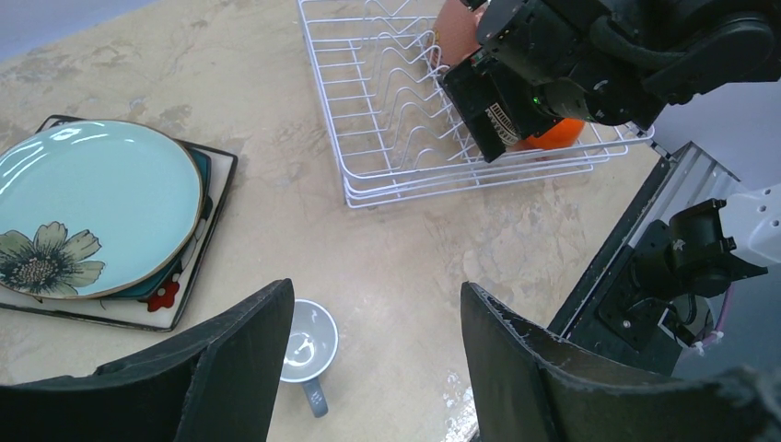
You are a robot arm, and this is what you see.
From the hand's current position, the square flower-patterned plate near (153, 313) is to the left.
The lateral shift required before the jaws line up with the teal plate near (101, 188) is 29.7cm left.
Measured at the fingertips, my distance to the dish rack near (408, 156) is 41.3cm.
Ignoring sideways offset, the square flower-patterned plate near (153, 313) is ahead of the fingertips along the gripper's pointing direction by 10.9cm.
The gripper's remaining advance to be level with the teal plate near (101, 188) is 21.8cm.
